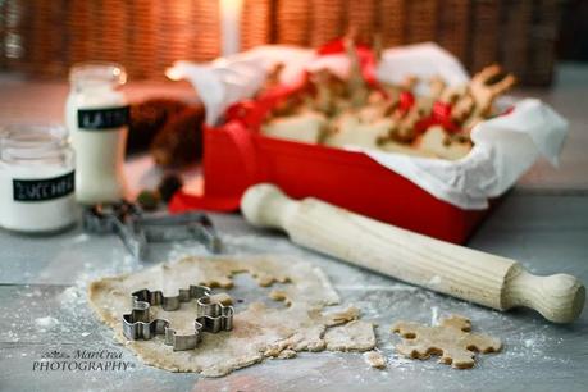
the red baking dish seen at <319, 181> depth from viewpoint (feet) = 4
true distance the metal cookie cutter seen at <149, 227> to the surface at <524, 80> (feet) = 2
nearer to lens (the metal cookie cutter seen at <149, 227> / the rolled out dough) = rolled out dough
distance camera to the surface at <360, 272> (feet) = 4
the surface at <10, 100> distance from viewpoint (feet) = 5
